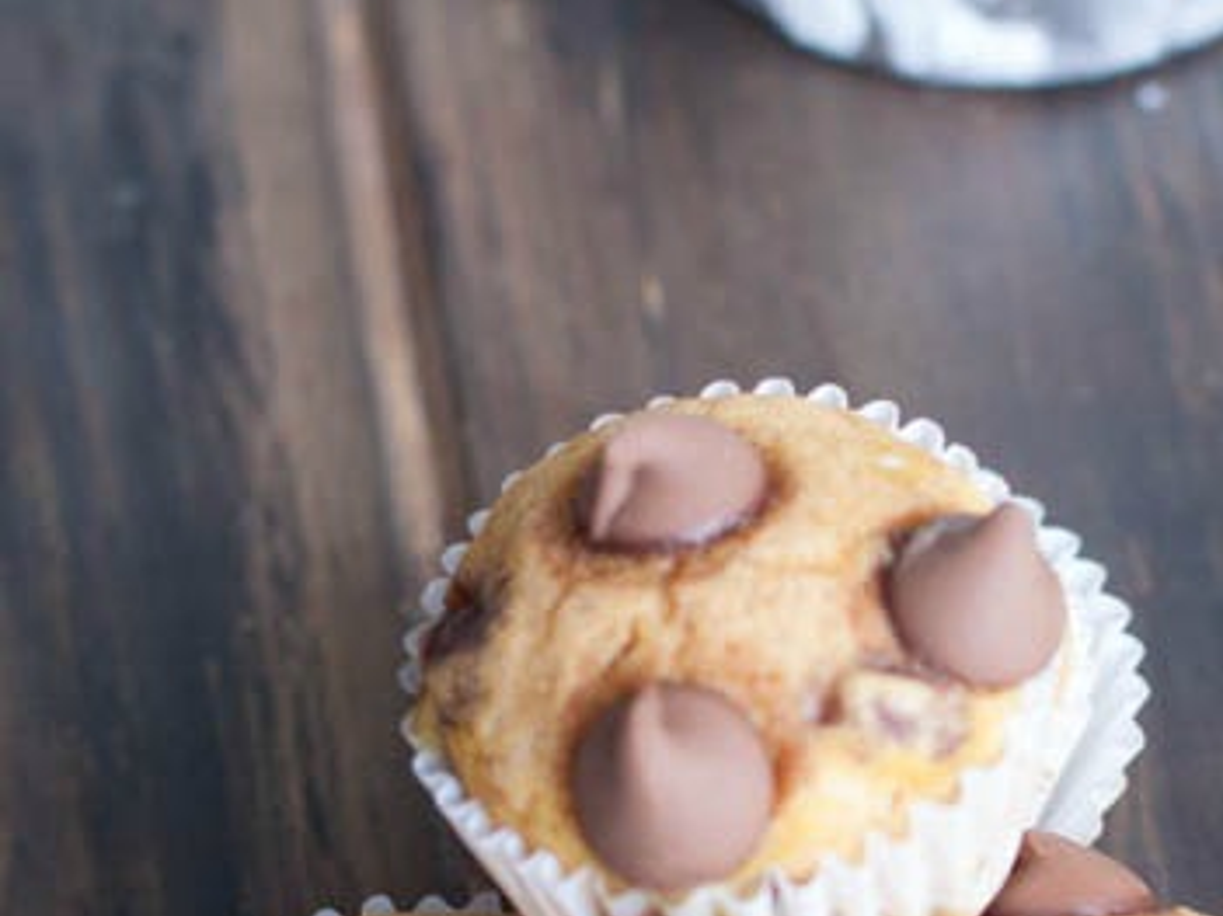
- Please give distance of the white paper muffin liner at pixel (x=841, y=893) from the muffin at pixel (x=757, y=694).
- 1.5 cm
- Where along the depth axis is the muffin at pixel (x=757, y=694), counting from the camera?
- 32.6 cm
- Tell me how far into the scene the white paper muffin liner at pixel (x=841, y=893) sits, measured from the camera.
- 33.0 cm
